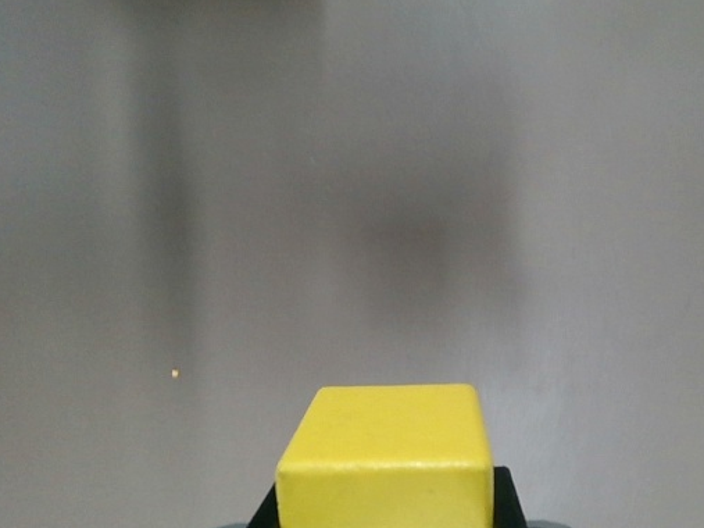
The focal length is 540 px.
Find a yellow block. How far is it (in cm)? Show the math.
Pixel: (386, 467)
Edge pixels: (279, 506), (490, 506)
Apparent size = 490 - 279 = 211 px
Real size ≈ 5.0 cm
Distance from the camera = focal length × real size / apparent size = 540 × 5.0 / 211 = 12.8 cm
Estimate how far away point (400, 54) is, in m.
0.343
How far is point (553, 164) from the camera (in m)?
0.339
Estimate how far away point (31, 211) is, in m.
0.361
